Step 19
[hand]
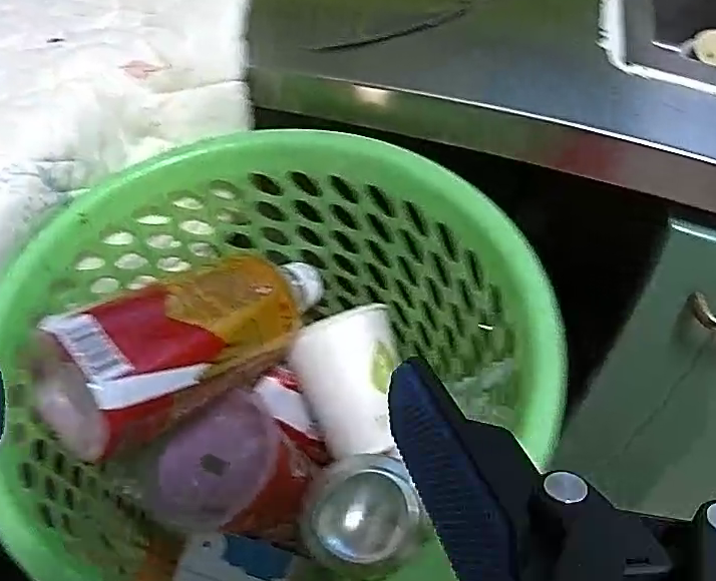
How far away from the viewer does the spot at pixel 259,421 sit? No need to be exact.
313mm
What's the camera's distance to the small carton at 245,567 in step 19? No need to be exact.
319mm
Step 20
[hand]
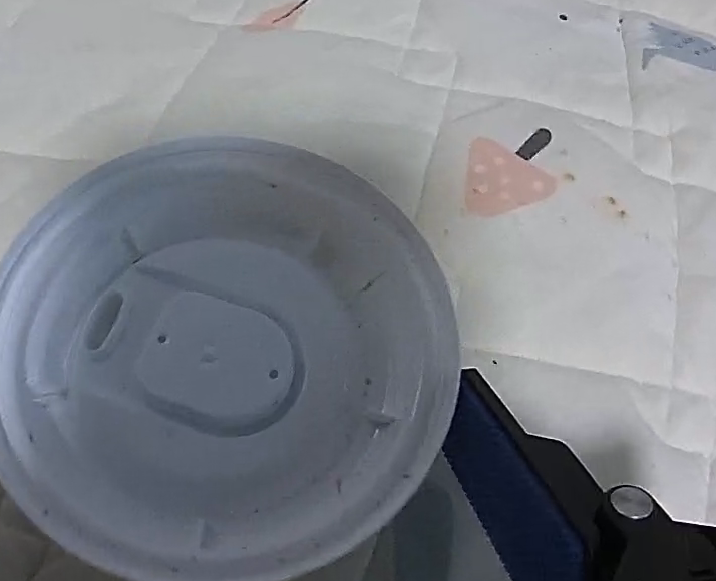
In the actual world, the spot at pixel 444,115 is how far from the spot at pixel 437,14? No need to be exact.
45mm
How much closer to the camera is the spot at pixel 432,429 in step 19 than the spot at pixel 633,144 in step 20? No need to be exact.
65mm
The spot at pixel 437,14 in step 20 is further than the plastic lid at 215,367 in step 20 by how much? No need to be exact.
66mm
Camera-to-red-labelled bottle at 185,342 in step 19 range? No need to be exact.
280mm
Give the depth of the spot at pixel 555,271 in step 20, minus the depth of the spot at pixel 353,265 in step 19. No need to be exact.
-237mm
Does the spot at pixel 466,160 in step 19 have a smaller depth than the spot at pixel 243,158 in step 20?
No
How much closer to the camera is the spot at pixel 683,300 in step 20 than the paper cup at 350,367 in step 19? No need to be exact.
203mm
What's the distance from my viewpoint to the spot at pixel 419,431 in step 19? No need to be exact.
108mm
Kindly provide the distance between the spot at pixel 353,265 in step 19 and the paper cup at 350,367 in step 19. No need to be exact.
67mm
